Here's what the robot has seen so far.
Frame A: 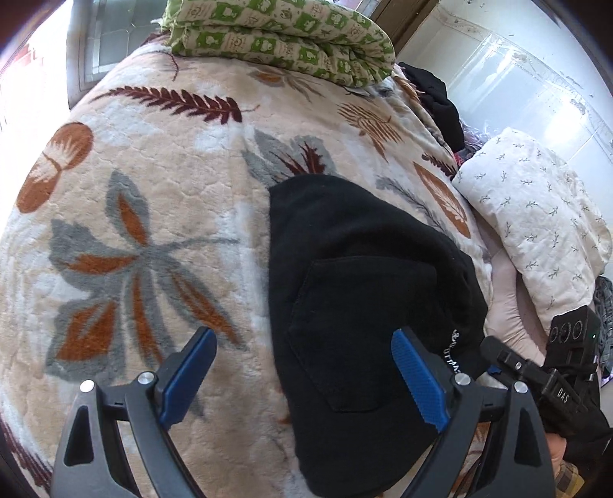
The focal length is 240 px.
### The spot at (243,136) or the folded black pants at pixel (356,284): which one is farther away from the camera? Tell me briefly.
The spot at (243,136), I'd say.

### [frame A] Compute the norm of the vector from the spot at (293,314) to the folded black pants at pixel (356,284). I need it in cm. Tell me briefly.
Approximately 3.8 cm.

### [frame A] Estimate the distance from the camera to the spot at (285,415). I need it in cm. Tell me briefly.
Roughly 11.8 cm.

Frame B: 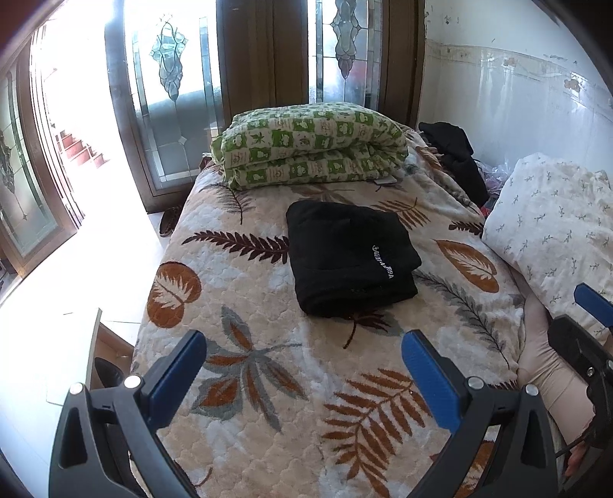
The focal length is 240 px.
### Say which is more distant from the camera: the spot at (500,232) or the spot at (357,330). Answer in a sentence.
The spot at (500,232) lies farther out.

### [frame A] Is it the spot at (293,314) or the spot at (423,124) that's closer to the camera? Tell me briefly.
The spot at (293,314), it seems.

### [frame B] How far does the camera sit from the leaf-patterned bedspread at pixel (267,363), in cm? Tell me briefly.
26.3 cm, roughly.

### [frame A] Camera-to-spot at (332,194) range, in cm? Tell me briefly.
Approximately 14.3 cm.

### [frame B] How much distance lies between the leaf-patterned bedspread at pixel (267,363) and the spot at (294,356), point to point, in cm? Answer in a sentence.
It's about 3.3 cm.

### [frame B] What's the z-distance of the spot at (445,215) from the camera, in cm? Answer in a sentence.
It's roughly 47.3 cm from the lens.

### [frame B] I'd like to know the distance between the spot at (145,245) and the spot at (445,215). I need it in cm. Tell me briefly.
roughly 131.0 cm

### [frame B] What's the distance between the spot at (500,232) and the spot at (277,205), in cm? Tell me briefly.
~47.3 cm

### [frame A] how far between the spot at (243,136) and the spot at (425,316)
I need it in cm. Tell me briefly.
~22.1 cm

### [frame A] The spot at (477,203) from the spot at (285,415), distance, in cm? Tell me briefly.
Estimated: 45.9 cm.

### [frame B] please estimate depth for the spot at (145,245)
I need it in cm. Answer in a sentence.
The camera is 105.3 cm from the spot at (145,245).

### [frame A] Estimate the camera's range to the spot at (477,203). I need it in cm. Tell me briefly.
About 34.7 cm.

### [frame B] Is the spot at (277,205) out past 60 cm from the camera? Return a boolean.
False

